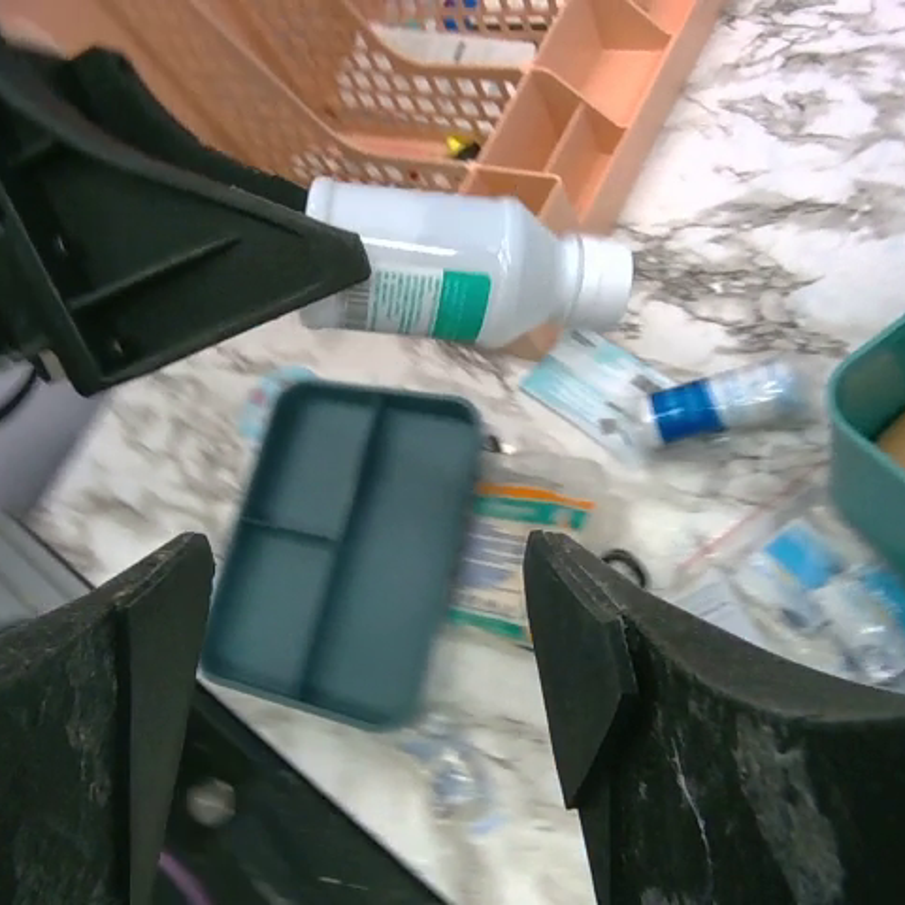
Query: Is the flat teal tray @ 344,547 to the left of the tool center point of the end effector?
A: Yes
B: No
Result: A
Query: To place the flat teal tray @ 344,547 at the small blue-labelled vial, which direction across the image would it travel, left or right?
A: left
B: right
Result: B
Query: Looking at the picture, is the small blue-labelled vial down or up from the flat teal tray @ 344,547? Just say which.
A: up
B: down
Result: A
